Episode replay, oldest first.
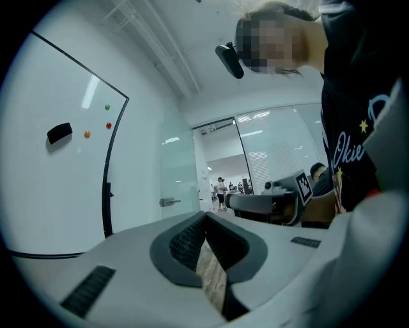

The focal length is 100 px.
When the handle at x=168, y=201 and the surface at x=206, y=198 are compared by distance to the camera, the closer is the handle at x=168, y=201.
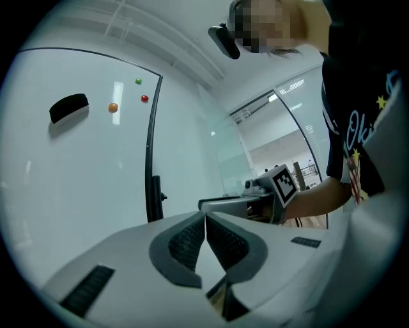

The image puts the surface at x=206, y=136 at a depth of 1.3 m.
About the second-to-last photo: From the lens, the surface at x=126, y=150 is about 0.8 m away.
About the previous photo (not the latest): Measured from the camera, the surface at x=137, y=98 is 1.0 m away.
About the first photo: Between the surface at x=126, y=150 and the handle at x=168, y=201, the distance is 0.6 m.
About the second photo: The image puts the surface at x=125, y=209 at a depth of 0.4 m.
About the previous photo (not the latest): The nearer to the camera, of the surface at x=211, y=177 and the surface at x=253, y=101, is the surface at x=253, y=101.
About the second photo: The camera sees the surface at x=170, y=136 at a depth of 0.8 m.
